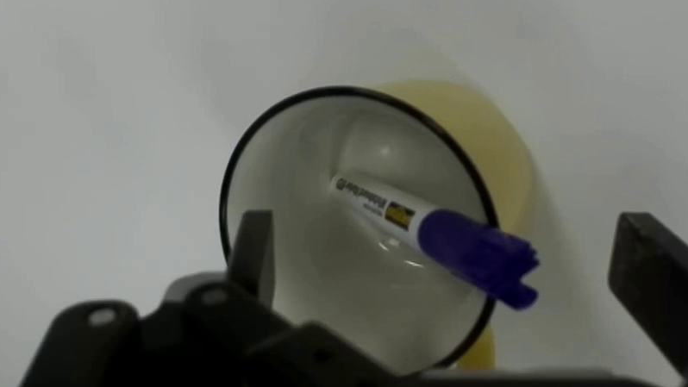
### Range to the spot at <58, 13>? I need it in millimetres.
Roughly 343 millimeters.

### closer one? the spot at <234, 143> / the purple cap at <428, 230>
Pretty sure it's the purple cap at <428, 230>.

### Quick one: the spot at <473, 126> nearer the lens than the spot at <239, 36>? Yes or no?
yes

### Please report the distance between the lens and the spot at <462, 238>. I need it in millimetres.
Approximately 172 millimeters.

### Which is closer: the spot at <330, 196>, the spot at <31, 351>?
The spot at <330, 196>, I think.

